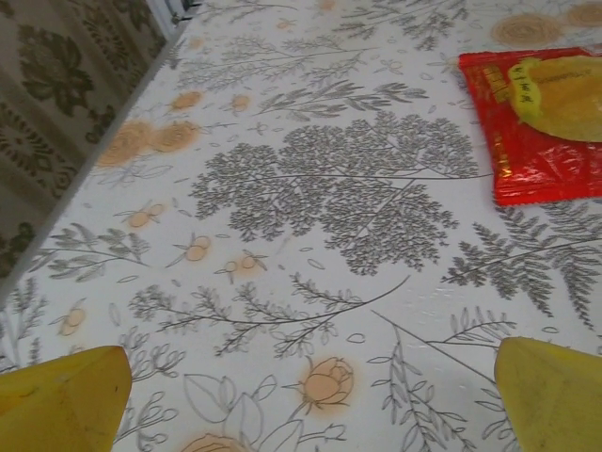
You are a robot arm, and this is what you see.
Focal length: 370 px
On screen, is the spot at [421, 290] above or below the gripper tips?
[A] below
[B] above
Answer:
B
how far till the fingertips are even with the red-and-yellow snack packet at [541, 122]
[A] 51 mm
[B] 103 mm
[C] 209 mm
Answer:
B
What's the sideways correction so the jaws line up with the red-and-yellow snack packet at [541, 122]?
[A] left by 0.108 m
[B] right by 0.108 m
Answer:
B
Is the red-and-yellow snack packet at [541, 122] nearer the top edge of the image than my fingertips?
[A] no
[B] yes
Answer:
B
